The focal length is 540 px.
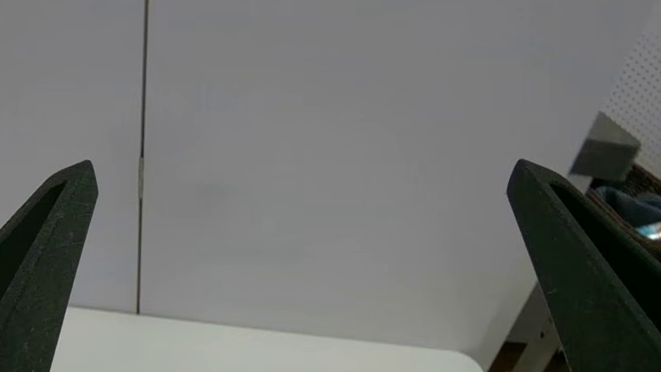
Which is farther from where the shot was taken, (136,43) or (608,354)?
(136,43)

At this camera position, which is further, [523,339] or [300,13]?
[523,339]

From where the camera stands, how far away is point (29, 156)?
48.4cm

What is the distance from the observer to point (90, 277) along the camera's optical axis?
0.571m

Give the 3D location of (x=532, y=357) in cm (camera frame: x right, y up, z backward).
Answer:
(33.3, -28.8, -95.0)

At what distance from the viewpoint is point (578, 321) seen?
9.7 cm

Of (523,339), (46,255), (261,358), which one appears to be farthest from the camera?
(523,339)

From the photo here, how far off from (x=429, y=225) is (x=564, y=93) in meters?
0.171

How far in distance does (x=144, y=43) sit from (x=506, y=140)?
0.333m

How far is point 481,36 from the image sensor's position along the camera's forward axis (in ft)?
1.530

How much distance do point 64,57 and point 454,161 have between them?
0.363 m

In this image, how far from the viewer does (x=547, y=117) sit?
1.682 feet

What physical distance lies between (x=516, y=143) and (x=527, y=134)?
0.039ft

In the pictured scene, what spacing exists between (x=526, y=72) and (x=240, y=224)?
296mm

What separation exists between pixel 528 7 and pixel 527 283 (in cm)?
30.2

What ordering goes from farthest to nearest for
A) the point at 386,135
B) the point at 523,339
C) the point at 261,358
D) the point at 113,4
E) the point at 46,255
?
the point at 523,339
the point at 261,358
the point at 386,135
the point at 113,4
the point at 46,255

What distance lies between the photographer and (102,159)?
49.3 cm

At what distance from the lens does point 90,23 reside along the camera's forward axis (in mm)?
426

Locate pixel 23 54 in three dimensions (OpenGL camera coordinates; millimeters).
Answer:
(-262, 113, -432)

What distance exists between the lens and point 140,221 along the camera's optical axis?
0.536 m

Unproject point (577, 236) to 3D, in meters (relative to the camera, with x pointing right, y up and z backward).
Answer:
(0.042, -0.009, -0.100)

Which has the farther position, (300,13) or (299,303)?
(299,303)

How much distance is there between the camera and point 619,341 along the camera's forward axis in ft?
0.281
